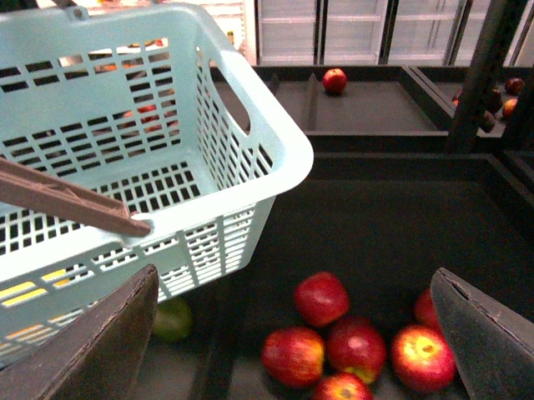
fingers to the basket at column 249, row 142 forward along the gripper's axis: 206 millimeters
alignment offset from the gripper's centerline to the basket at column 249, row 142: 24 millimeters left and 30 millimeters down
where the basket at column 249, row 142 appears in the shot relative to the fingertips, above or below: above
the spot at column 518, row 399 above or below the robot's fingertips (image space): below
